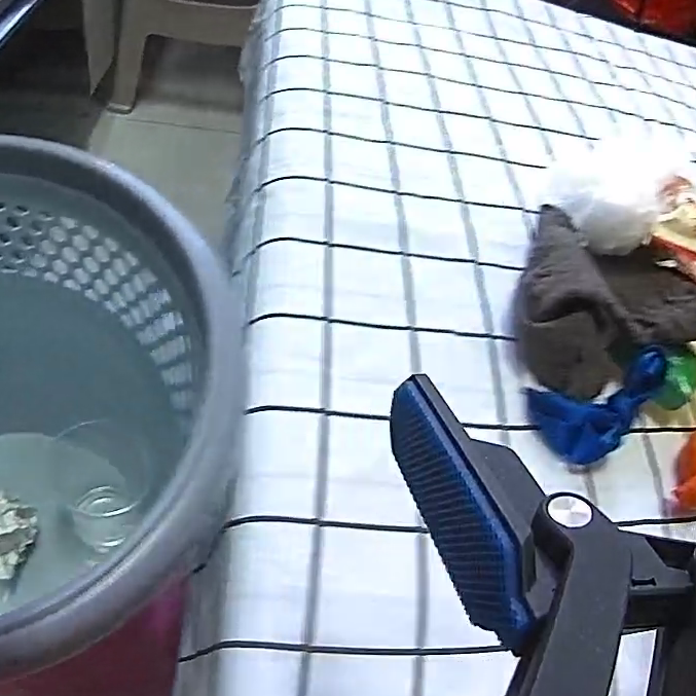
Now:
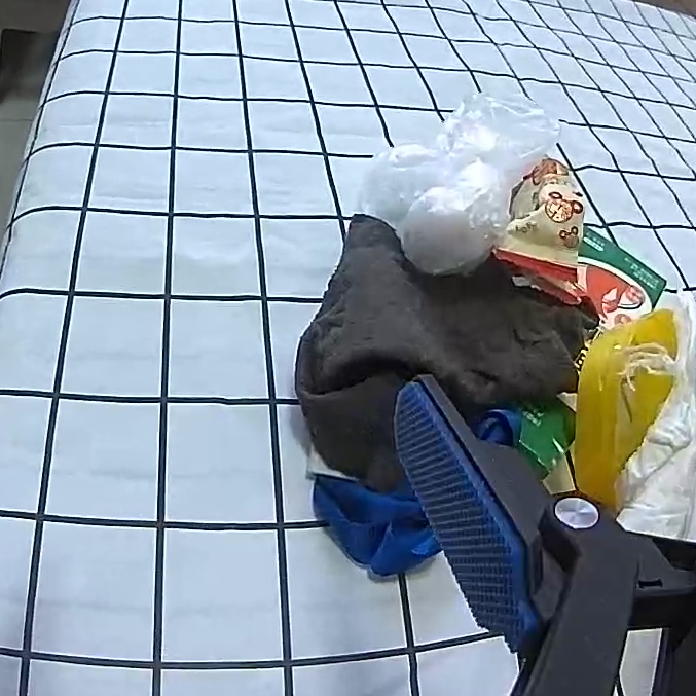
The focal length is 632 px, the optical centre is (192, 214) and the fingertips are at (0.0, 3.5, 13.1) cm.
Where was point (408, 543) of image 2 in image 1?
[600, 439]
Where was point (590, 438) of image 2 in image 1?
out of view
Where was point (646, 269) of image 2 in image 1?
out of view
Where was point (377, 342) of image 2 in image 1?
[581, 285]
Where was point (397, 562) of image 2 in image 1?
[591, 454]
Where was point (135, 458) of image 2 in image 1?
[391, 370]
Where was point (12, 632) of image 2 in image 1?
[303, 504]
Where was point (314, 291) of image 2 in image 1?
[512, 260]
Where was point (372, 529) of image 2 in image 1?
[572, 428]
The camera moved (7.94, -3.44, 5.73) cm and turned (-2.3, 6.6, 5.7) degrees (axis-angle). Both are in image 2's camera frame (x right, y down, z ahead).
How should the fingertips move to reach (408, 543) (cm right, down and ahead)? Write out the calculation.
In image 1: (600, 439)
Lens distortion: noticeable, but triangulation still works here
Corrected for the turn = (600, 439) rotated by (2.3, -6.6, -5.7) degrees = (517, 363)
Disparity in y = 363 - 543 = -180 px
Pixels from centre = 363 - 214 = 149 px
Depth = (focal length * move down - pixels from centre * move ahead) / disparity = (632 * (-3.44) - 149 * 5.73) / (-180) = (-2174.08 - 853.77) / (-180) = -3027.85 / (-180) = 16.8 cm
Right of the camera ≈ 6.7 cm
Down from the camera ≈ 10.2 cm
Offset = (right, down, depth) - fingertips = (6.7, 10.2, 16.8) - (0.0, 3.5, 13.1) = (6.7, 6.7, 3.7) cm
Between the fingers? no
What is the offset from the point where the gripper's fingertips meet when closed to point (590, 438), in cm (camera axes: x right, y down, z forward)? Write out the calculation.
In image 1: out of view, so can't triangulate
Estimated depth ≈ 16.5 cm
Right of the camera ≈ 12.9 cm
Down from the camera ≈ 7.2 cm
Offset = (right, down, depth) - fingertips = (12.9, 7.2, 16.5) - (0.0, 3.5, 13.1) = (12.9, 3.7, 3.4) cm
Between the fingers? no
